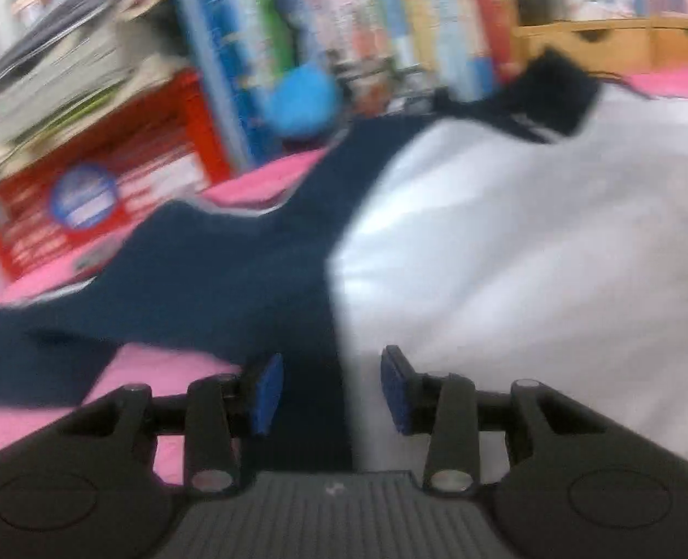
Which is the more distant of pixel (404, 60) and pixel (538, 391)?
pixel (404, 60)
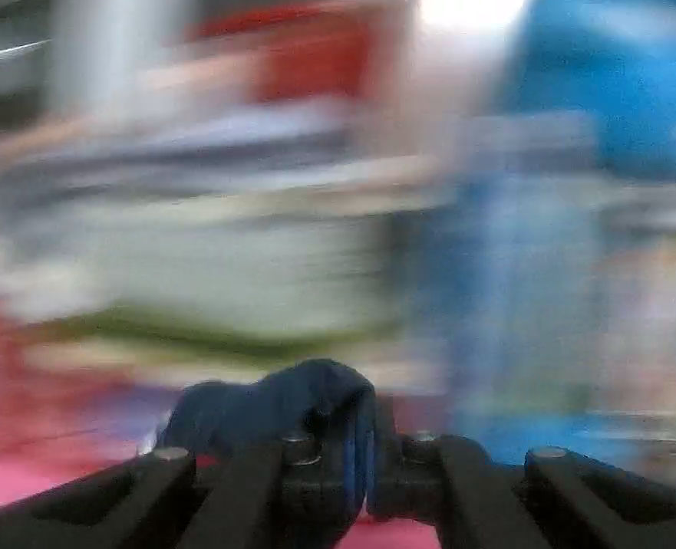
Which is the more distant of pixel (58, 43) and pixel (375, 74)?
pixel (58, 43)
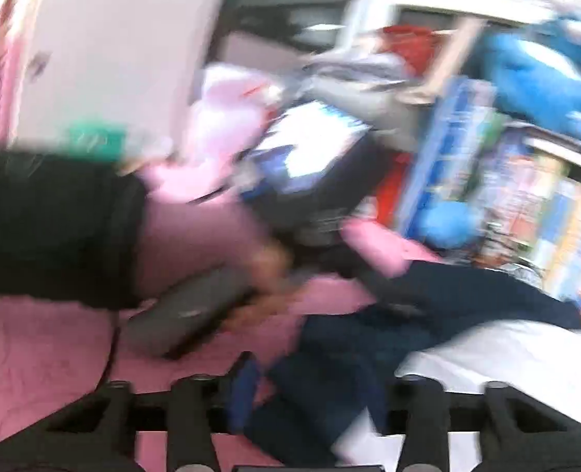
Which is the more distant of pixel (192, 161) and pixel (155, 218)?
pixel (192, 161)
